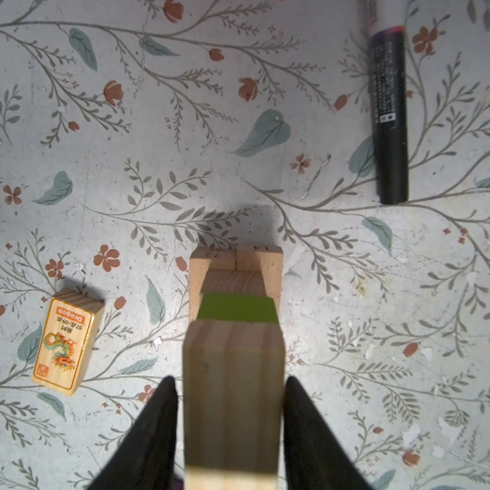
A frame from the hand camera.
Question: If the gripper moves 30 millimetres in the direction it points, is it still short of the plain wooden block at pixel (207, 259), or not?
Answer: Yes

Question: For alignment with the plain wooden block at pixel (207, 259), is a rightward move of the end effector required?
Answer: No

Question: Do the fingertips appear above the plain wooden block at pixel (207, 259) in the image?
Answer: No

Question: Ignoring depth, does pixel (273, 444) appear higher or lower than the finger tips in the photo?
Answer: Lower

